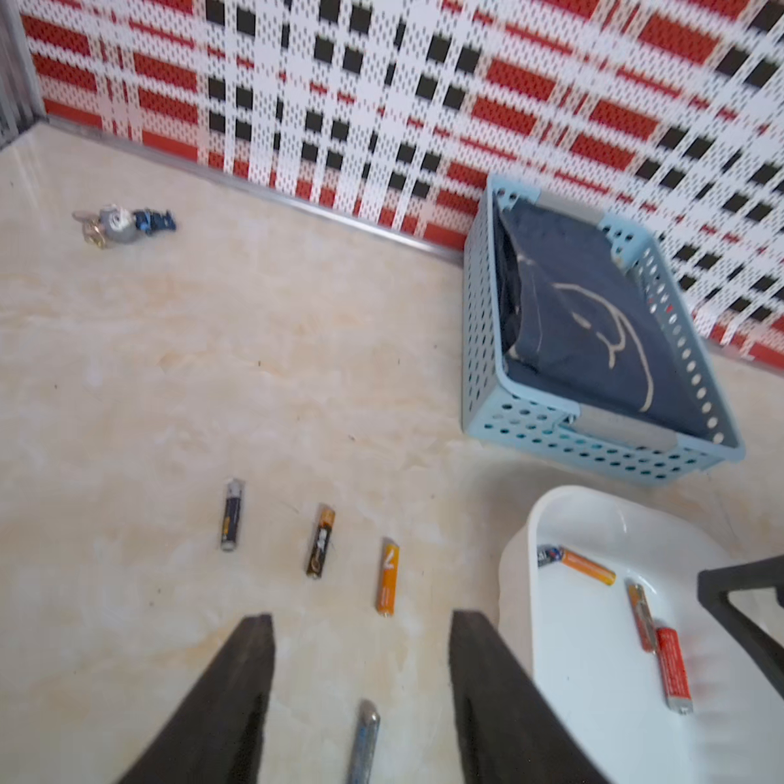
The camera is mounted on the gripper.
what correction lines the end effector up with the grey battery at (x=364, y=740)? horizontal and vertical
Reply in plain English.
For a straight-on approach to the grey battery at (x=364, y=740), shift the end effector 0.1 in to the right and 7.4 in down.
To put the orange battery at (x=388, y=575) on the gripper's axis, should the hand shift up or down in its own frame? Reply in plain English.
In the gripper's frame, the vertical direction toward the orange battery at (x=388, y=575) is down.
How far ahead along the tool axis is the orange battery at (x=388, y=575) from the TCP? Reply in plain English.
The forward distance from the fingertips along the approach axis to the orange battery at (x=388, y=575) is 5.9 in.
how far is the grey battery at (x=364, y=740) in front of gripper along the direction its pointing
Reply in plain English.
Depth-wise, along the approach, the grey battery at (x=364, y=740) lies in front of the fingers by 2.9 in.
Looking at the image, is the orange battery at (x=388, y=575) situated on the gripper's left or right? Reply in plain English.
Relative to the gripper, the orange battery at (x=388, y=575) is on the right.
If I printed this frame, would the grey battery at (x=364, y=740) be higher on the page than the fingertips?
No.
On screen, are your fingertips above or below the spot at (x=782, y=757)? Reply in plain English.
In the 2D image, the fingertips are above the spot at (x=782, y=757).
